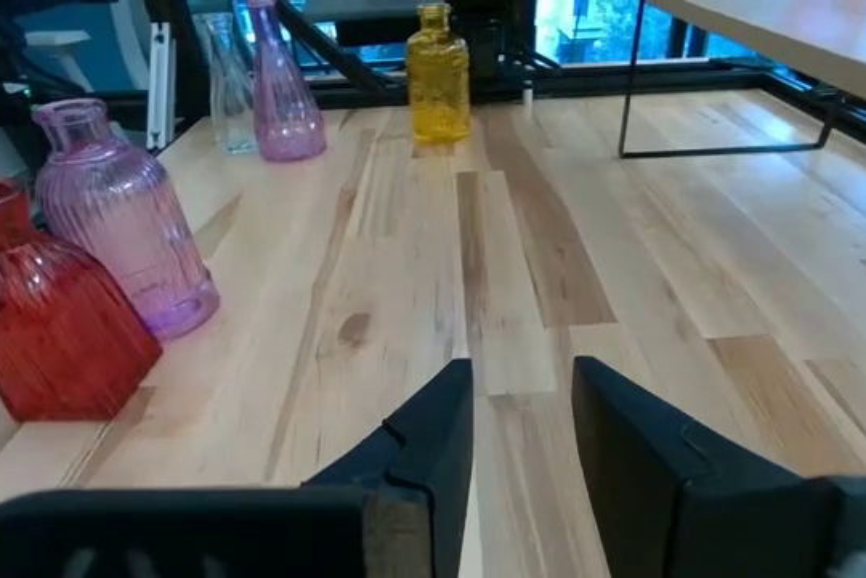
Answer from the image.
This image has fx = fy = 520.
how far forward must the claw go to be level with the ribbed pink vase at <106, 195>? 16.3 cm
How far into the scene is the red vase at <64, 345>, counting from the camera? 23.8 cm
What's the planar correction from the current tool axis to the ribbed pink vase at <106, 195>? left by 19.5 cm, up by 1.0 cm
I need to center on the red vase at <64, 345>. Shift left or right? left
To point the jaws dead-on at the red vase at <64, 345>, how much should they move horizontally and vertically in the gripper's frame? left by 20.0 cm, down by 5.1 cm
